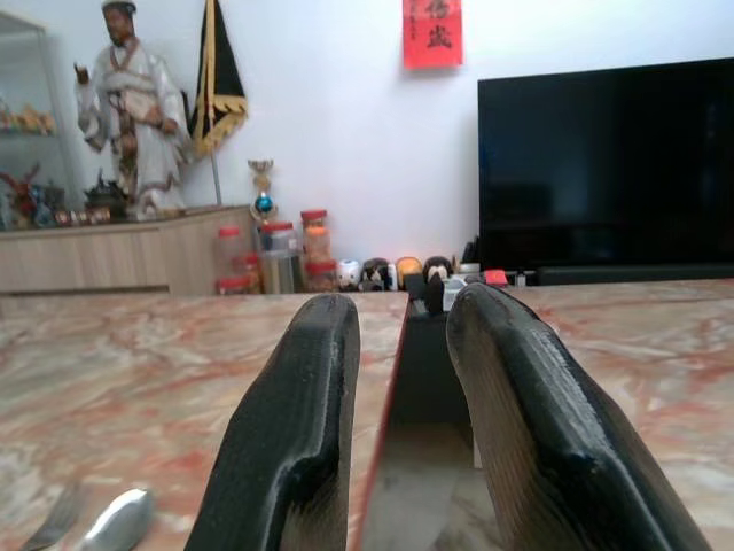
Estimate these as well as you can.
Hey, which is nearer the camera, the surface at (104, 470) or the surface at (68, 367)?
the surface at (104, 470)

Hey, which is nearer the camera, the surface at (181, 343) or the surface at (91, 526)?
the surface at (91, 526)

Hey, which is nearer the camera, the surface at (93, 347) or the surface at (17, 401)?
the surface at (17, 401)

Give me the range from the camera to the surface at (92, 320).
89.5cm

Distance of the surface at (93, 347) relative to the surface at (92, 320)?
18.7cm

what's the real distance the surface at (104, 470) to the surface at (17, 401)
24.4cm

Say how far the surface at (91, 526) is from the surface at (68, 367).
38.9cm

